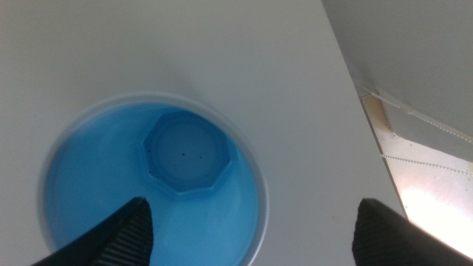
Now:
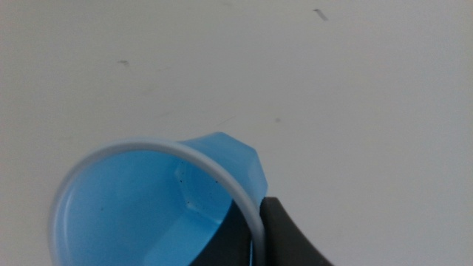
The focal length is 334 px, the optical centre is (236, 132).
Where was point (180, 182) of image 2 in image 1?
moved
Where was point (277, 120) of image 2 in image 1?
out of view
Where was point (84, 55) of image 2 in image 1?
out of view
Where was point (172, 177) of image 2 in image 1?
moved
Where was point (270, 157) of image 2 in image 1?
out of view
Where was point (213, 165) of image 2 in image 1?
moved
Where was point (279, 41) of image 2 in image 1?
out of view
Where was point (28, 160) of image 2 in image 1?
out of view
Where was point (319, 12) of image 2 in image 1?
out of view
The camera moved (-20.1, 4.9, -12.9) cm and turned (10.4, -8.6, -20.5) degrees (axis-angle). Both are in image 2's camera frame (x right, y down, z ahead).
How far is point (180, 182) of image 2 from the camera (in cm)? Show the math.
Match in image 1: it moved, so can't triangulate
Estimated depth: about 19.7 cm
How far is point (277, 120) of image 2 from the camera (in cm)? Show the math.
Match in image 1: out of view, so can't triangulate
Estimated depth: about 34.2 cm
